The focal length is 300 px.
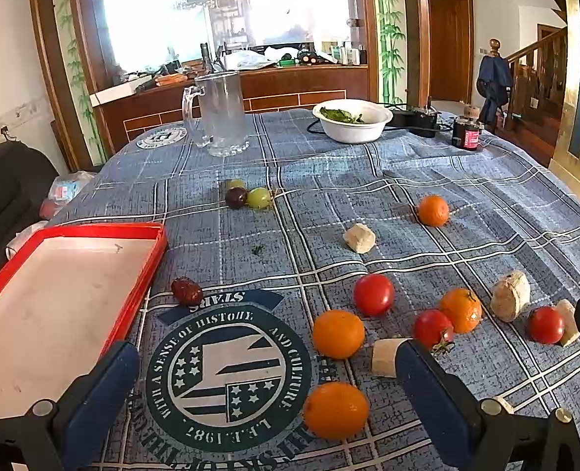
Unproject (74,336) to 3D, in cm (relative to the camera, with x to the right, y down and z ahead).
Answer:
(-18.4, 8.5, 20.2)

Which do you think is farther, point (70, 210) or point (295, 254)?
point (70, 210)

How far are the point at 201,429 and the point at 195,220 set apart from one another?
251mm

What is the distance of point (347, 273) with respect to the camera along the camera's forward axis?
0.862 feet

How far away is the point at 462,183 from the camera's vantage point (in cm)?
40.6

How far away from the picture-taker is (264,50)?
1.213 m

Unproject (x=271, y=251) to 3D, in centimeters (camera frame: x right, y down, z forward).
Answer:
(-1.8, 1.6, 29.8)

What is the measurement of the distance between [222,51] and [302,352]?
1313 millimetres

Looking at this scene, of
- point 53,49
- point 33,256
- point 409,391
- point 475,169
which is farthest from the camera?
point 53,49

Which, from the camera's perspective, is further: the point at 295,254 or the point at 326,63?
the point at 326,63

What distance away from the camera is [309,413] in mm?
143

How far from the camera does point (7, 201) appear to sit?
2.480 feet

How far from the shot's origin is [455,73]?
3.972 m

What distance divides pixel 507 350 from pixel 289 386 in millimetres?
172

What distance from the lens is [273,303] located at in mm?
242

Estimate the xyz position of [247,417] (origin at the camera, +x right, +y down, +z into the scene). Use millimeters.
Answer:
(-25, 114, 164)

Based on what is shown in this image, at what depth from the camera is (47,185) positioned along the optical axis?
38.96 inches

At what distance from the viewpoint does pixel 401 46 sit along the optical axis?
116.9 cm

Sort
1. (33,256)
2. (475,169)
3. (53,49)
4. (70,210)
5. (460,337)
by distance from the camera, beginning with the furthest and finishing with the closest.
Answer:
(53,49) → (475,169) → (70,210) → (33,256) → (460,337)

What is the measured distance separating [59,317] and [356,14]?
1.458 metres

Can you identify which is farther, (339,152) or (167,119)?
(167,119)

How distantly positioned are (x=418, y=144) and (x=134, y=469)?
0.613 m

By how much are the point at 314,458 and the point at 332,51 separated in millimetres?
1347
